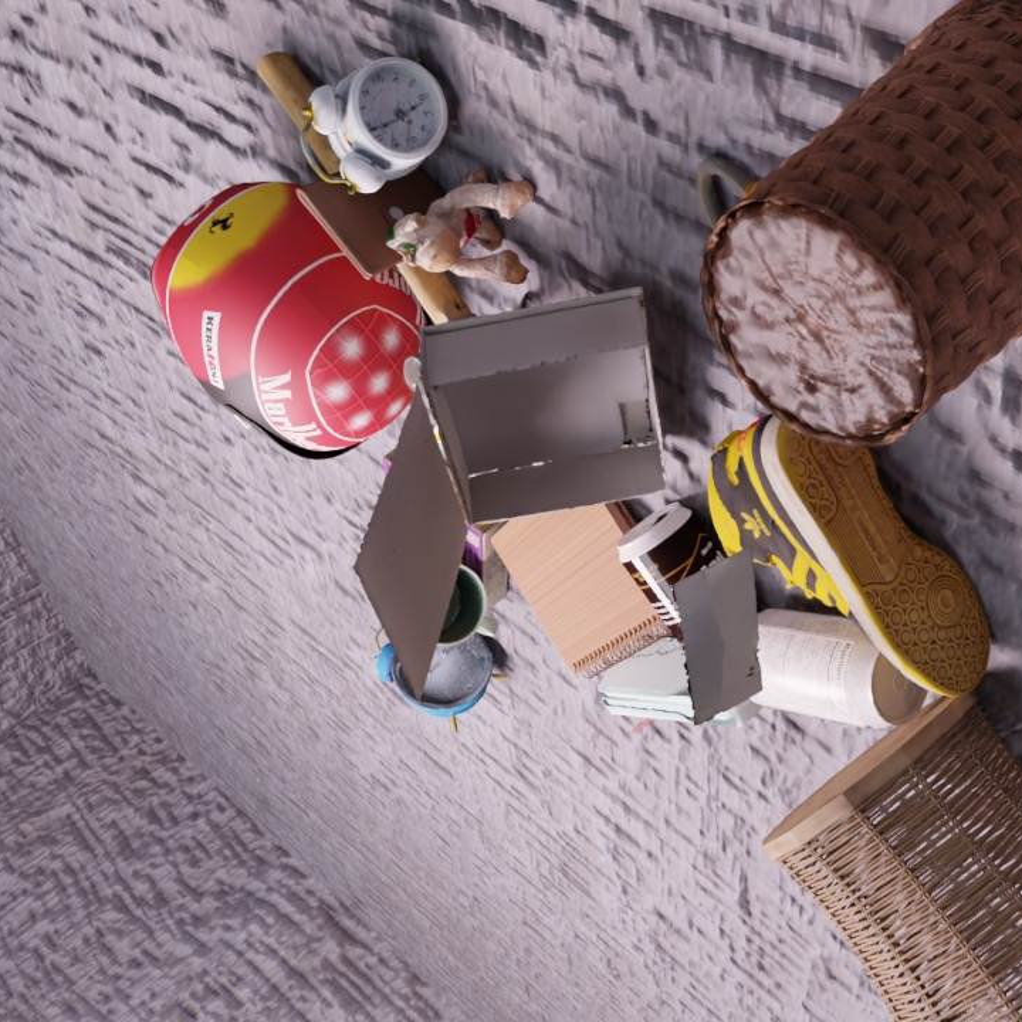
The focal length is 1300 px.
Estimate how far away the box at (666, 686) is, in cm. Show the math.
Opposite edges: (597, 689), (754, 704)
Real size ≈ 14.2 cm
Size in the image = sqrt((754 - 597)^2 + (704 - 689)^2) = 158 px
Depth = focal length * real size / size in the image = 1300 * 14.2 / 158 = 116.8 cm
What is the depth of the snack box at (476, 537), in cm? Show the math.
Opposite edges: (393, 448), (503, 599)
Real size ≈ 19.6 cm
Size in the image = sqrt((503 - 393)^2 + (599 - 448)^2) = 187 px
Depth = focal length * real size / size in the image = 1300 * 19.6 / 187 = 136.3 cm
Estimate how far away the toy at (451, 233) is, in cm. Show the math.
Opposite edges: (388, 245), (533, 187)
Real size ≈ 11.7 cm
Size in the image = sqrt((533 - 388)^2 + (245 - 187)^2) = 156 px
Depth = focal length * real size / size in the image = 1300 * 11.7 / 156 = 97.5 cm
